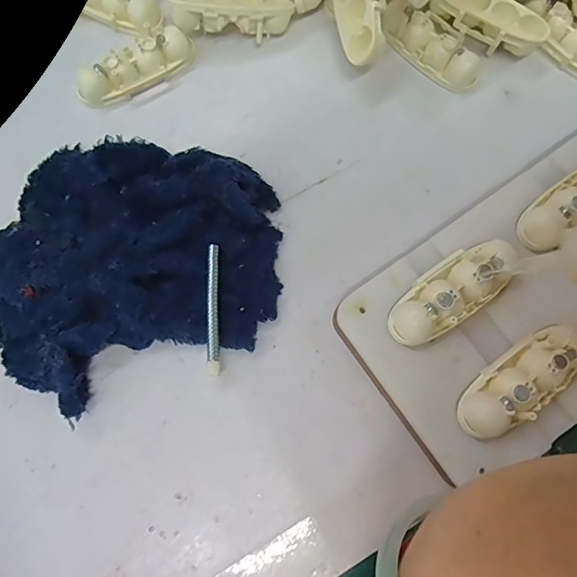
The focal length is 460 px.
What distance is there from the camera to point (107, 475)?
20.1cm

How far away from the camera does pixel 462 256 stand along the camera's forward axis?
0.199m

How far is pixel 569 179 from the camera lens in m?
0.209

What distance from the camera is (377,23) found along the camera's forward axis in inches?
8.72

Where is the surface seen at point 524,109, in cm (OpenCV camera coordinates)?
(12.6, -9.5, 24.6)

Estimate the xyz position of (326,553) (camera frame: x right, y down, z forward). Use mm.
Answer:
(16, 112, 195)

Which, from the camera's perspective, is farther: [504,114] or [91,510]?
[504,114]

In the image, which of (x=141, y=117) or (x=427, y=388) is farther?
(x=141, y=117)

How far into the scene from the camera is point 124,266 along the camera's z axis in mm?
209

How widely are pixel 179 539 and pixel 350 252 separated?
14.9 centimetres

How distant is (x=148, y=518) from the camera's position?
197 millimetres

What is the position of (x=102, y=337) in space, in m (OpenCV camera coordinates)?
(-0.080, 0.021, 0.198)

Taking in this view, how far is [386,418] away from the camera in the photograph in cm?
20.9

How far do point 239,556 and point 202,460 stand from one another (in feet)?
0.137

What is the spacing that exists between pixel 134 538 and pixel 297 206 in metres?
0.167

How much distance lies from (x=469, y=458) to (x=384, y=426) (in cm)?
3.7

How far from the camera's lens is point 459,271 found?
196 mm

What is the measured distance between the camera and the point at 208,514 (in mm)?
198

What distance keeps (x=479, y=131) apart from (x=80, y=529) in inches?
10.66

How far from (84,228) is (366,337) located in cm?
13.8

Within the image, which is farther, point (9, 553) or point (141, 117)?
point (141, 117)
